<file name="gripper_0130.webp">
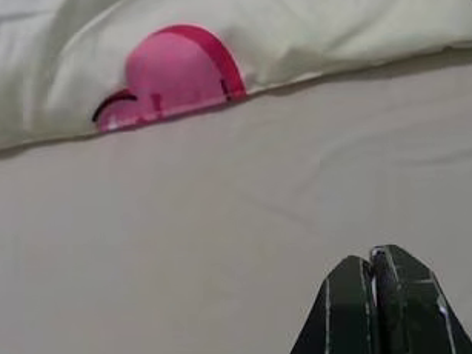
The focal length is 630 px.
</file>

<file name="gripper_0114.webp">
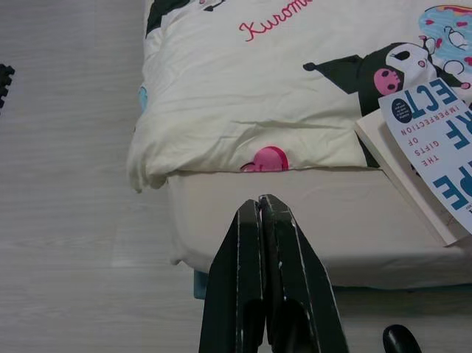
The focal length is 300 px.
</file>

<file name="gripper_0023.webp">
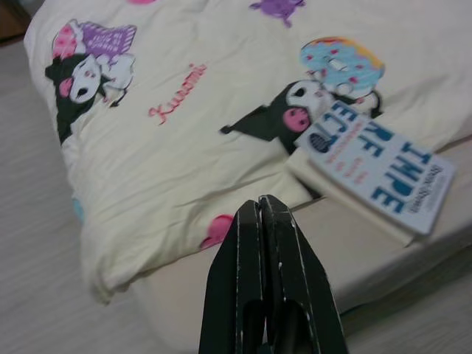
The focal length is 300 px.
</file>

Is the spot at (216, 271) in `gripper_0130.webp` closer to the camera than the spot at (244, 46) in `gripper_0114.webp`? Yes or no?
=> yes
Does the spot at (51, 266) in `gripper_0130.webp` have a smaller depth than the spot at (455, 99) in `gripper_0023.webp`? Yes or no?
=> yes
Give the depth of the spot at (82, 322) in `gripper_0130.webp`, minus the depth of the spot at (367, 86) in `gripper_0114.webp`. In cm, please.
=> -16.6
